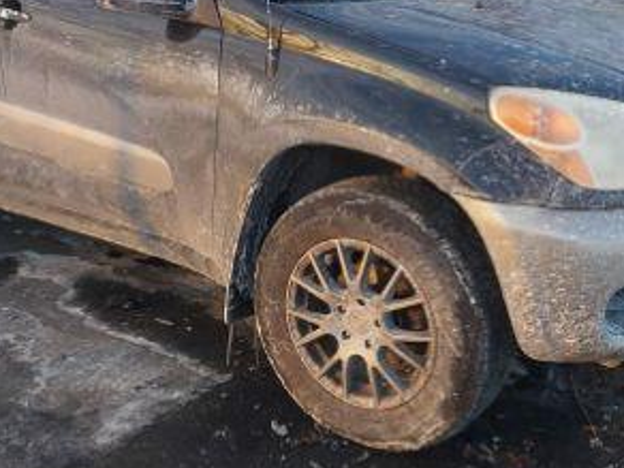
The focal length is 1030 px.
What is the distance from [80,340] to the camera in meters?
3.85

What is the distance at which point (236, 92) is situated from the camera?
3244 millimetres

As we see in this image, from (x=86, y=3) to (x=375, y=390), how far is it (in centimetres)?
166

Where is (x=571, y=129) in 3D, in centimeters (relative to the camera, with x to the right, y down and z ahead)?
(72, -29, 289)

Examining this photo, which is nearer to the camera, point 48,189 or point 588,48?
point 588,48

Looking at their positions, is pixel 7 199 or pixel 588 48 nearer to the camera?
pixel 588 48

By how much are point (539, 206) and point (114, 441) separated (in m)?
1.47

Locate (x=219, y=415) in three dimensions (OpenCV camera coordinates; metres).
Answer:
(-0.30, 0.59, 3.39)

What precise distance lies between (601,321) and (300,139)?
40.0 inches

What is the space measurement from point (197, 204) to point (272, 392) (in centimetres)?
69

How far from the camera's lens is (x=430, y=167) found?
9.62 feet

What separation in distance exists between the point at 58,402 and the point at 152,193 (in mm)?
764

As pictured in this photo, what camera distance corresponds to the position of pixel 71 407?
3396mm

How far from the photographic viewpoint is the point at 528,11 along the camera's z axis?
3608 mm

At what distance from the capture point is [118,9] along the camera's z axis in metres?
3.46

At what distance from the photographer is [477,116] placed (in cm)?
291

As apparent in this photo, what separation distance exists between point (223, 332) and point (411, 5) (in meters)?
1.44

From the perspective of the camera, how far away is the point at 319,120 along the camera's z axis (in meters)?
3.09

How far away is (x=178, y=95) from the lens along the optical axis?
3363 millimetres

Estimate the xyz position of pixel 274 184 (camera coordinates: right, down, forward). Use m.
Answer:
(-0.12, -0.16, 3.33)
